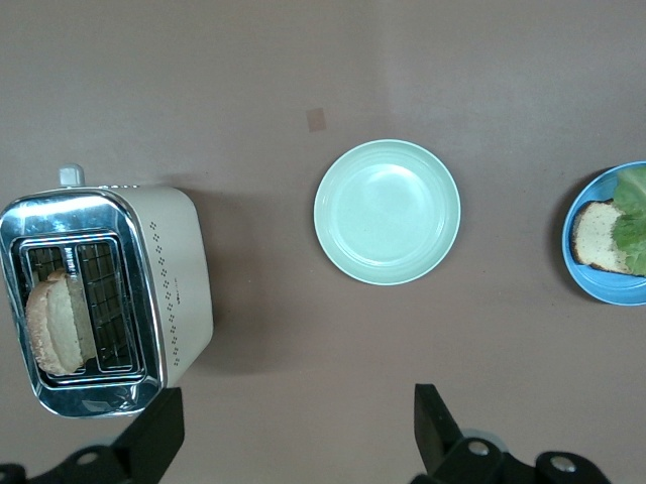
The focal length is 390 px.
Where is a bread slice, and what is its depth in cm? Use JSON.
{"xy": [59, 325], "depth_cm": 37.8}
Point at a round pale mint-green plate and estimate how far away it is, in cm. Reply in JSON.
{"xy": [387, 204], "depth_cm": 54.6}
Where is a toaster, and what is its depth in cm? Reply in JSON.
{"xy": [126, 241], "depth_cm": 38.8}
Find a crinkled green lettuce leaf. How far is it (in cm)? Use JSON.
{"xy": [629, 232], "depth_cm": 51.6}
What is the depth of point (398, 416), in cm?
60.4
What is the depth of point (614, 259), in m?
0.536
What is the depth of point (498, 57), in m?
0.517
